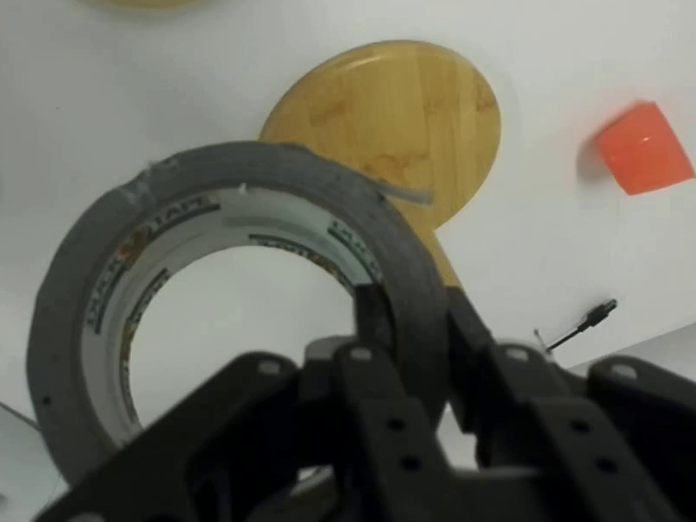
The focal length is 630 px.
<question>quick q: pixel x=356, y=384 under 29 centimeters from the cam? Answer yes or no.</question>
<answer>Yes.</answer>
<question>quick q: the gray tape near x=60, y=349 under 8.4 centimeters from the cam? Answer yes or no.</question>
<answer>No.</answer>
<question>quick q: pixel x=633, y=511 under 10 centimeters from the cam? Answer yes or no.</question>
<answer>Yes.</answer>
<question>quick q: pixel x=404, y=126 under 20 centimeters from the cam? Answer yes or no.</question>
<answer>No.</answer>
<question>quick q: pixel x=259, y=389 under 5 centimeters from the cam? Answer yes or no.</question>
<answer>No.</answer>
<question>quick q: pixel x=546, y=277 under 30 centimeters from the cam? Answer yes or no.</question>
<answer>No.</answer>
